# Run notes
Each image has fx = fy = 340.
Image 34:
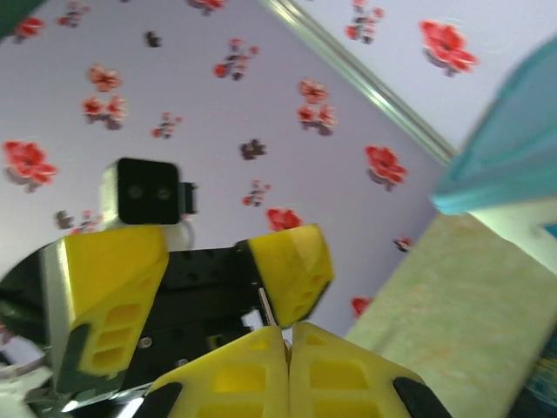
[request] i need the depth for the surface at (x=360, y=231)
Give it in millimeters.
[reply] 779 mm.
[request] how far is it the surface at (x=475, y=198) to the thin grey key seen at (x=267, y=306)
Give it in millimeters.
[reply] 193 mm.
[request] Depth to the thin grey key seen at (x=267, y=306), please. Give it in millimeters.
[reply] 201 mm.
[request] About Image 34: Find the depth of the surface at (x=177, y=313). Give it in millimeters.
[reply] 186 mm.
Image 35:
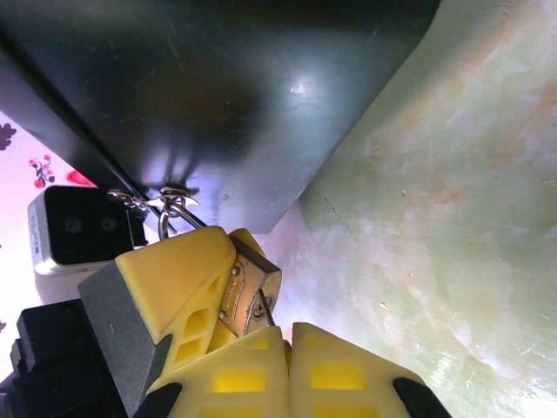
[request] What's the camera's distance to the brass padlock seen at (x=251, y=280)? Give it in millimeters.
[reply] 114 mm.
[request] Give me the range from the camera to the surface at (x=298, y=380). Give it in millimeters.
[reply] 63 mm.
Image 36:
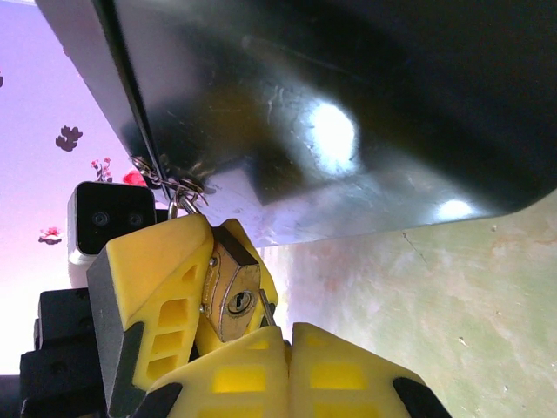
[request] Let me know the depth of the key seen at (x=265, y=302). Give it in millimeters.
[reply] 123 mm.
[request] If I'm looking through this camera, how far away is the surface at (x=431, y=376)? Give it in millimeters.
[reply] 176 mm.
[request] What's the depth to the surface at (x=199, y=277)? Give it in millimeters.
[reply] 110 mm.
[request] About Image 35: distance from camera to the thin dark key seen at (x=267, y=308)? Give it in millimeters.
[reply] 117 mm.
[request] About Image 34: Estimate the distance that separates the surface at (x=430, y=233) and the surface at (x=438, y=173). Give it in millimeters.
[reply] 200 mm.
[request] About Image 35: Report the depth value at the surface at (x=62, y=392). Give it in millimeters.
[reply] 126 mm.
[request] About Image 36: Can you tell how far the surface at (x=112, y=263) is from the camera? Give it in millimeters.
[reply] 113 mm.
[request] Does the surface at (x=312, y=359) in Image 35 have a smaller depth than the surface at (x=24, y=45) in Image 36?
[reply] Yes.
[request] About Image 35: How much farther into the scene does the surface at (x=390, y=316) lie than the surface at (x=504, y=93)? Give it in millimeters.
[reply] 54 mm.
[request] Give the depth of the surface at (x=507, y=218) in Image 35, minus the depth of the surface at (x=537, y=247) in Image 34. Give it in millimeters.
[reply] -196 mm.
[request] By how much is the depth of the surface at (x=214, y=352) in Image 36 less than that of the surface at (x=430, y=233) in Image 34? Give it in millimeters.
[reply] 617 mm.
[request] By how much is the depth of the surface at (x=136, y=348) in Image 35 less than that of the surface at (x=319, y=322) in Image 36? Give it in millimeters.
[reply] 219 mm.
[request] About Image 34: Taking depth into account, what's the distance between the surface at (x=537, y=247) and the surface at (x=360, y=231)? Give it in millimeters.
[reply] 482 mm.
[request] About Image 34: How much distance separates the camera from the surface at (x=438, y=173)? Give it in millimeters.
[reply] 817 mm.
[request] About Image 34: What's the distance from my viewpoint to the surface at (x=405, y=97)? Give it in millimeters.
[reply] 776 mm.
